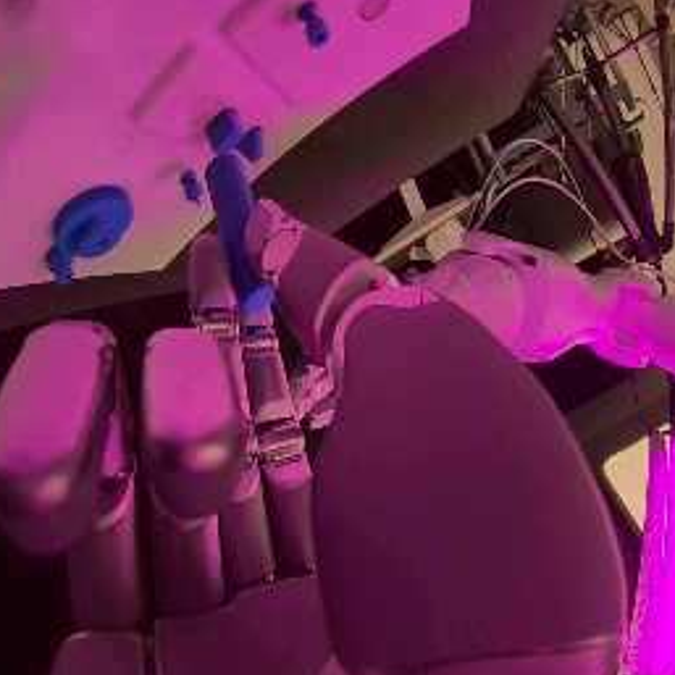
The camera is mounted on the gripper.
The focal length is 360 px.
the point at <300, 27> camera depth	7.2 in
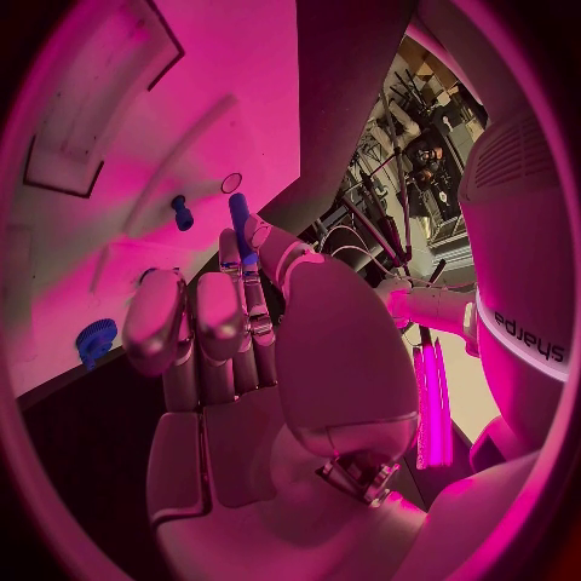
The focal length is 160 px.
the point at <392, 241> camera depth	23.6 in
